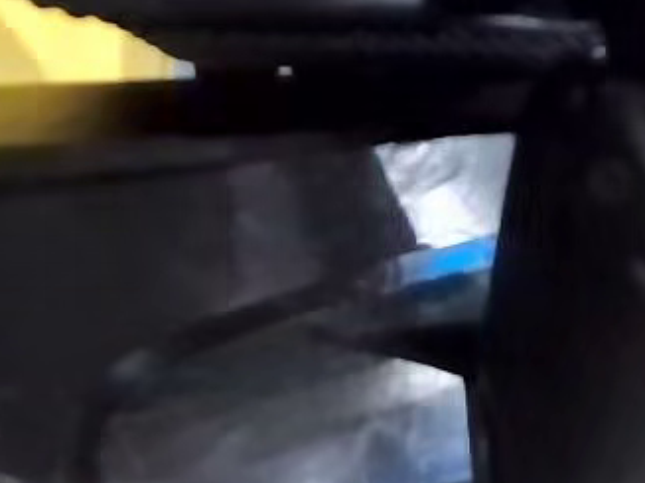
- Distance of the spot at 26,164 from the lens (millimetres)? A rough figure will do.
- 76 mm
- How far does the camera sit from the spot at 509,361 (millimetres)? A rough figure will do.
- 73 mm
- the camera and the spot at 135,420 more than 200 mm apart?
- no
- Give me the depth of the spot at 36,194. [millimetres] A rough figure will do.
- 77 mm
- camera to the spot at 545,22 distance pls
[millimetres] A rough figure will do.
- 59 mm
- How far off is the spot at 521,178 from the spot at 192,200 (millimetres)? A rough figure will do.
- 43 mm
